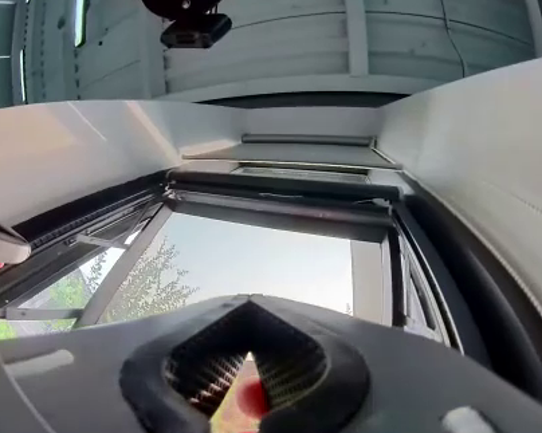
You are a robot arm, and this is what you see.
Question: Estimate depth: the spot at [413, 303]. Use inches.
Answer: 11.9 inches

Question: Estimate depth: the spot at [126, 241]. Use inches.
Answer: 20.0 inches

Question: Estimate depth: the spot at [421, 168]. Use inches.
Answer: 17.5 inches

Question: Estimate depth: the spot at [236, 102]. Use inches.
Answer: 51.2 inches

